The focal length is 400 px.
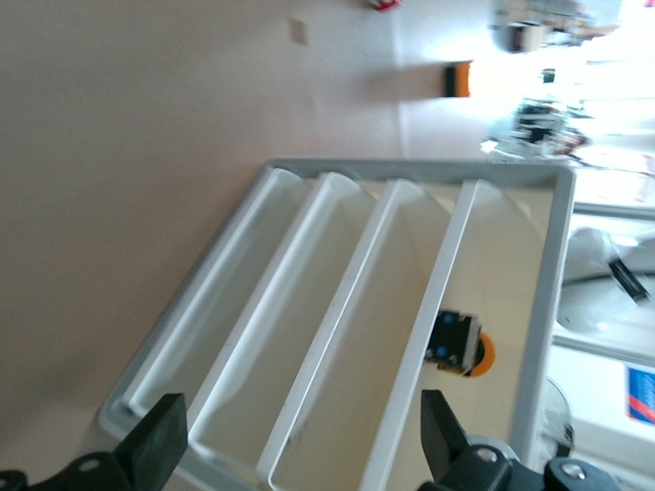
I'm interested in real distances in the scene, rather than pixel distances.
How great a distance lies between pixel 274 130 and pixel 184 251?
16.8 cm

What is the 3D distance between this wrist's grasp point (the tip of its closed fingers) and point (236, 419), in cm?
14.0

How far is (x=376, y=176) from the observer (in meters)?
0.355

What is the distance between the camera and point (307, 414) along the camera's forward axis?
0.259 meters

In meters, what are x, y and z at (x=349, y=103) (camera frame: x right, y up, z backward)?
(0.027, 0.208, -0.563)

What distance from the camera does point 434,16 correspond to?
0.816 m

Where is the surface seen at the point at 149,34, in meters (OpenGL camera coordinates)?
(-0.135, 0.161, -0.293)

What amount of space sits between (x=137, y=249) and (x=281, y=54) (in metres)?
0.257

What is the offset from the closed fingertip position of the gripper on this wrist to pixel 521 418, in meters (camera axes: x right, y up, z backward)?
(0.117, -0.032, -0.056)

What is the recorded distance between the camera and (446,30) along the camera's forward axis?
0.904m

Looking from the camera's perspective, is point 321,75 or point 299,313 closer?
point 299,313

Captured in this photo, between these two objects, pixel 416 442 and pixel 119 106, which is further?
pixel 119 106

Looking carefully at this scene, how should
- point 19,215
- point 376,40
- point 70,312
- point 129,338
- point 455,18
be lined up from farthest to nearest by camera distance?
point 455,18
point 376,40
point 129,338
point 70,312
point 19,215

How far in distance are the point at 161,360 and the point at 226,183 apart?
170 mm

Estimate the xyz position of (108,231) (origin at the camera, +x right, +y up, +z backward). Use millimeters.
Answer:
(-162, 13, -288)

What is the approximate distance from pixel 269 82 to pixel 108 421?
0.341 m

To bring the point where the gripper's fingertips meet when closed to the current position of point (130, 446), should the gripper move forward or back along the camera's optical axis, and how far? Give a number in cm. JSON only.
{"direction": "back", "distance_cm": 5.0}

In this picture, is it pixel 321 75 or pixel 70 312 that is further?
pixel 321 75

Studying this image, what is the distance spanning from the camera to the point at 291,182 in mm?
405

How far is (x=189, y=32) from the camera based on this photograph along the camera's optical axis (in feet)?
1.057

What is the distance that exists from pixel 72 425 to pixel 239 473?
0.456ft

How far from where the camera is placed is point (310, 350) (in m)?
0.265

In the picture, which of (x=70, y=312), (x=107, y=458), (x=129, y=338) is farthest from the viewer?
(x=129, y=338)

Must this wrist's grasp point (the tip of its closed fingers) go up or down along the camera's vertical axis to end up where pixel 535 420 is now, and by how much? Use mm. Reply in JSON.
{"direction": "down", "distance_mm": 32}

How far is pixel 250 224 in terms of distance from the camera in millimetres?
383

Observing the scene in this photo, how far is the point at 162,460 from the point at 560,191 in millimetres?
280

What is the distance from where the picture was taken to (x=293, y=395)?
0.250 meters
